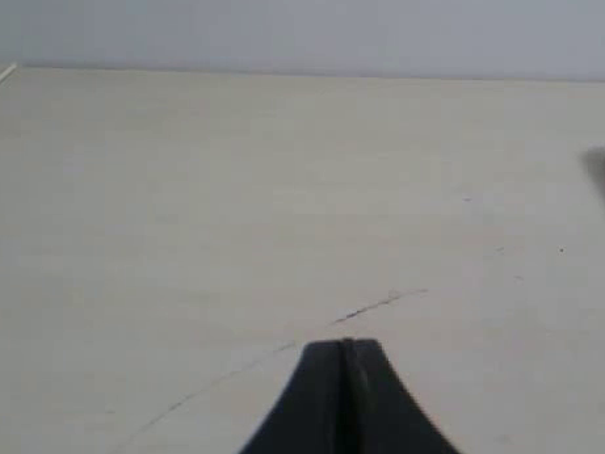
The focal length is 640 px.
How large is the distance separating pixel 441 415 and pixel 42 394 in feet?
0.647

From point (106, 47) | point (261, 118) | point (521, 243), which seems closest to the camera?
point (521, 243)

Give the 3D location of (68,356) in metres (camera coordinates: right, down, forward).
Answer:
(-0.123, 0.068, 0.351)

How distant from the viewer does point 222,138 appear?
552 mm

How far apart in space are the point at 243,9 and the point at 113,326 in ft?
1.233

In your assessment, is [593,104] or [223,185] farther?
[593,104]

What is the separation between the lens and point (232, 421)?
1.033 ft

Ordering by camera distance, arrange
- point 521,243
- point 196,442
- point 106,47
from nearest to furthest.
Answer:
1. point 196,442
2. point 521,243
3. point 106,47

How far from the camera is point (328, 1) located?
618mm

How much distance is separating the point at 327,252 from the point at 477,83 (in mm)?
320

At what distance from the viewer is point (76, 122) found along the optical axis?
0.574 m

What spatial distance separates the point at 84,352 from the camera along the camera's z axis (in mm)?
353

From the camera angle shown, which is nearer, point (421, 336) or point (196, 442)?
point (196, 442)

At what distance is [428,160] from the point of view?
0.520 meters

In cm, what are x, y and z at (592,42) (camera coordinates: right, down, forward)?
(28.7, -18.3, 62.9)

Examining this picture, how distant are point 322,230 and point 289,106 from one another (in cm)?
19.9

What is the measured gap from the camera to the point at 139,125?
1.869 feet

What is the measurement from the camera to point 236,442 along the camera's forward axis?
0.305 metres

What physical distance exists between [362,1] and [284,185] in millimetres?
236

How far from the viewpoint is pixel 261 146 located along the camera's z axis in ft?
1.767

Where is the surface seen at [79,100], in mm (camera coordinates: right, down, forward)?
(-207, -118, 612)

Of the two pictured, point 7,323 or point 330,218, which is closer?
point 7,323

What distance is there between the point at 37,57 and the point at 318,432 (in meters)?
0.681
